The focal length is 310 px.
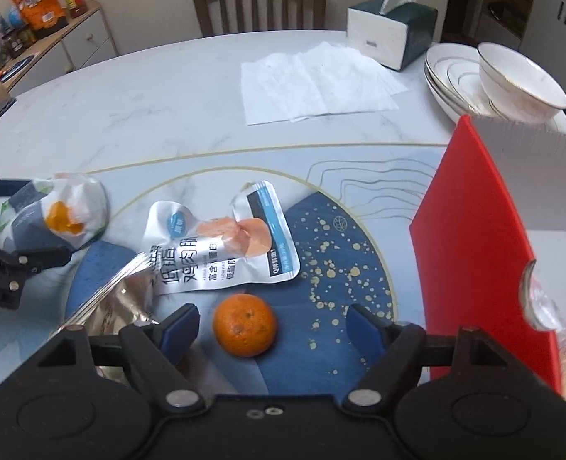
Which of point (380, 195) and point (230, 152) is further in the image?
point (230, 152)

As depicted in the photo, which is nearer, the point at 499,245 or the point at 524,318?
the point at 524,318

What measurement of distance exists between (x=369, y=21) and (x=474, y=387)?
16.09 inches

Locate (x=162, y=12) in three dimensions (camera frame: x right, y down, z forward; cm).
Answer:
(-42.7, -79.3, 85.6)

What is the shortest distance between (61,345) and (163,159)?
241 mm

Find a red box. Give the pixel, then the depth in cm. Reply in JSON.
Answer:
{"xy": [474, 244], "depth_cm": 13.0}

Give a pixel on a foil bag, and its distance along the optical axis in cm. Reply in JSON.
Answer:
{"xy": [114, 302], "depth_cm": 15.3}

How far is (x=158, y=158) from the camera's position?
10.97 inches

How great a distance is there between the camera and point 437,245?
174 mm

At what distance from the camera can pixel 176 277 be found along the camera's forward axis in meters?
0.205

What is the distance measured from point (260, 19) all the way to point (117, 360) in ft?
3.791

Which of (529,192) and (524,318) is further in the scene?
(529,192)

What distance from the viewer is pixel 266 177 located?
25.7cm

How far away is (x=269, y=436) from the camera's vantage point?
0.146ft

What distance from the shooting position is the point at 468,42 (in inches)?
81.24

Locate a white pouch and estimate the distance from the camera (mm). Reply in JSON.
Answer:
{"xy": [224, 244], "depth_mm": 205}

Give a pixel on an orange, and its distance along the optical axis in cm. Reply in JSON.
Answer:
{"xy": [245, 325], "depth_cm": 16.1}

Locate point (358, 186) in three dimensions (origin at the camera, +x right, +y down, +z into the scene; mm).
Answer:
(62, -36, 249)

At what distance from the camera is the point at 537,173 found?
0.526 ft

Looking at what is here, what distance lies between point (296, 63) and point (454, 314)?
0.341 meters

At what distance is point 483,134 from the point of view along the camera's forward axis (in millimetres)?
142
